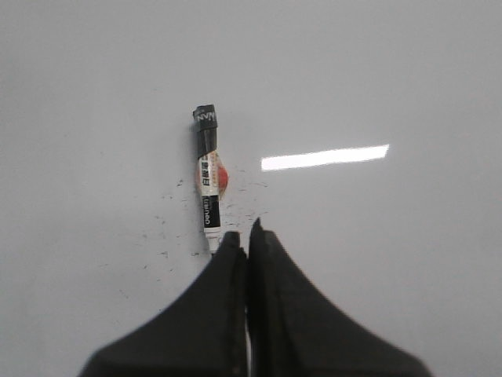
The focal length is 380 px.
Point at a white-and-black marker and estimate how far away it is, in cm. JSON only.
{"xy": [205, 115], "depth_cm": 32.2}
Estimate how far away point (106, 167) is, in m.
0.344
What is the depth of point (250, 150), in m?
0.349
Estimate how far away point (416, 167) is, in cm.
35.5
